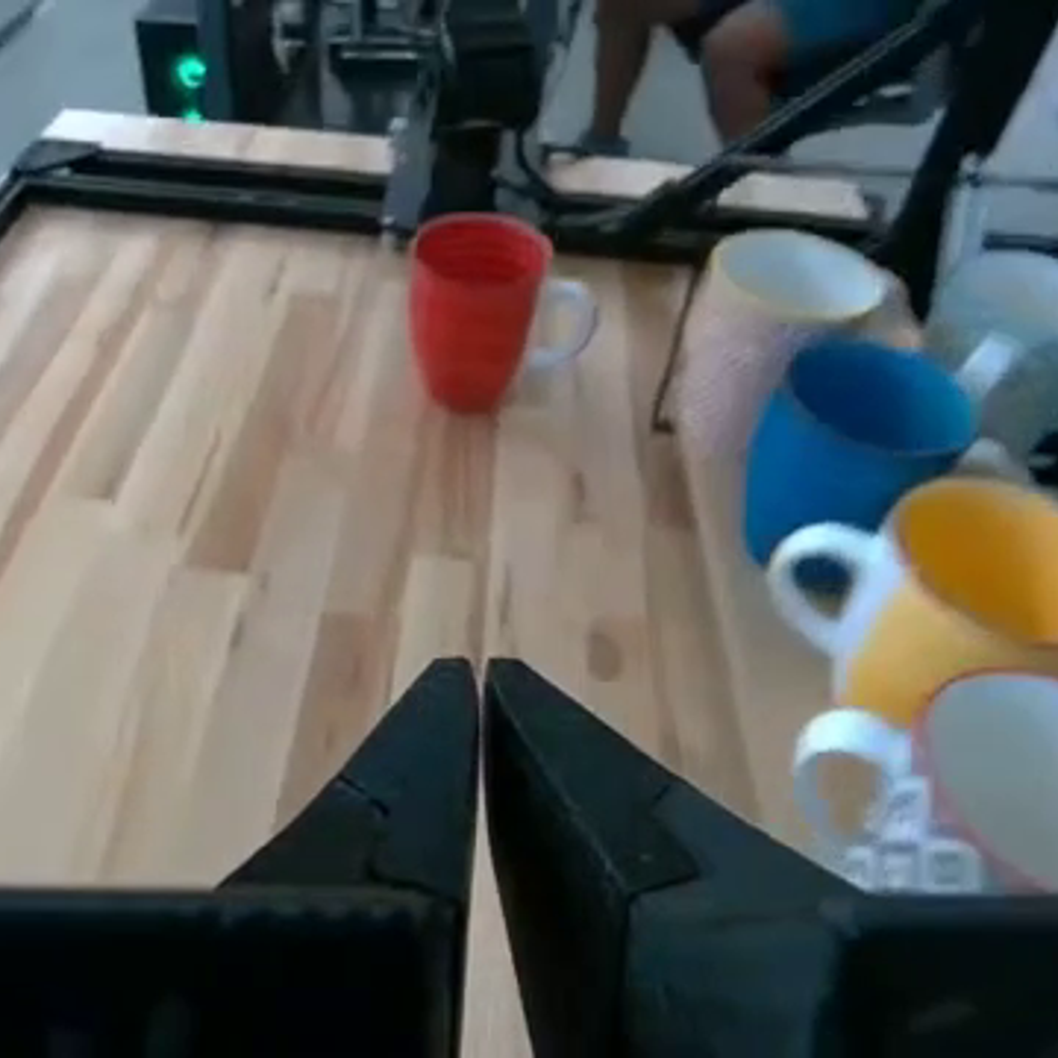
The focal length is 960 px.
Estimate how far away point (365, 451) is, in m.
0.61
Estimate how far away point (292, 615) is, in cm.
51.5
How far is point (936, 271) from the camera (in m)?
0.73
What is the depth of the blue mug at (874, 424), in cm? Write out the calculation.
Actual size ≈ 10.2 cm
Endpoints: (748, 472), (968, 390)
Apparent size = √((968 − 748)² + (472 − 390)²) = 235 px
Distance = focal length × actual size ÷ apparent size = 960 × 10.2 ÷ 235 = 41.7 cm
